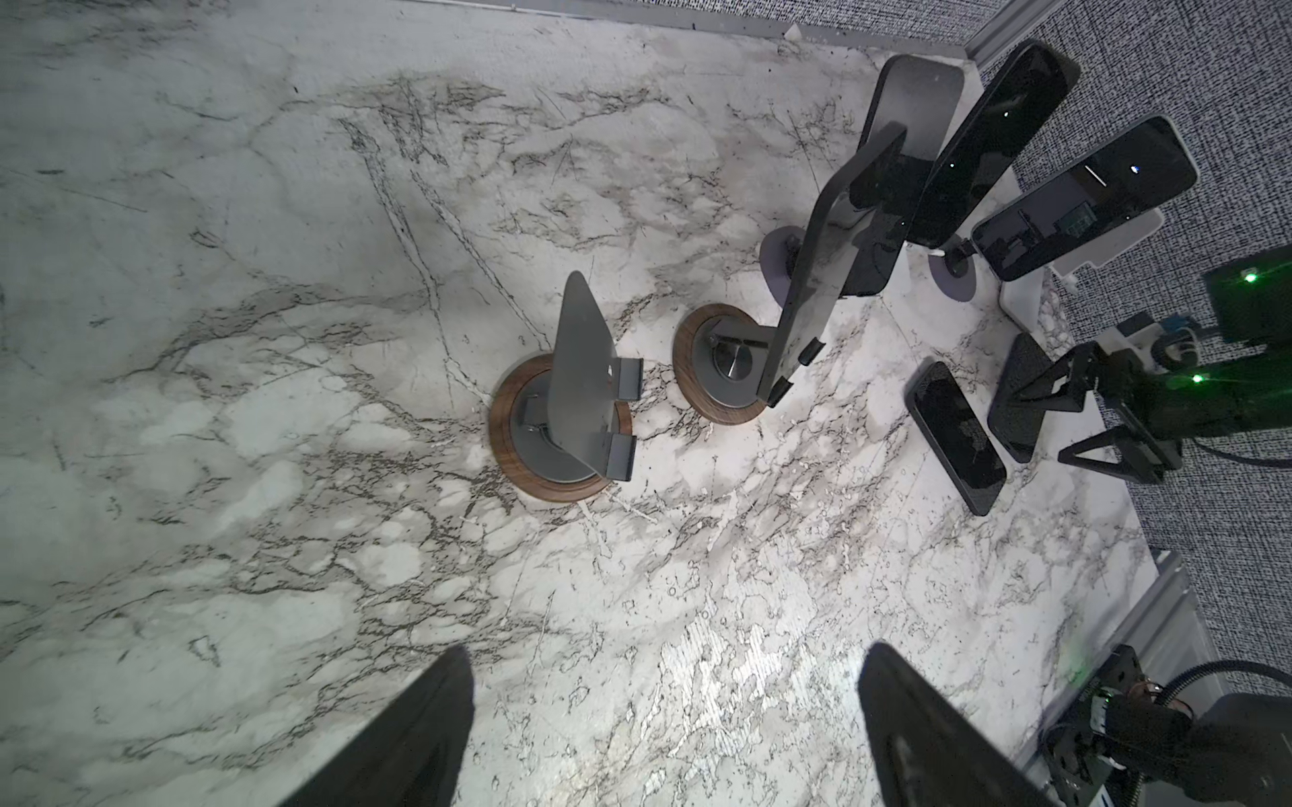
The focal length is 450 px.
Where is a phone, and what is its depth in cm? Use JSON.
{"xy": [944, 415], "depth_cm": 45.3}
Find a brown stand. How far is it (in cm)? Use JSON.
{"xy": [554, 491], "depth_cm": 28.8}
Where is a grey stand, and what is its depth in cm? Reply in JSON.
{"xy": [567, 438], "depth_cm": 18.3}
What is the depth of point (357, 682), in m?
0.24
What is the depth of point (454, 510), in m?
0.27
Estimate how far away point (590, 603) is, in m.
0.29
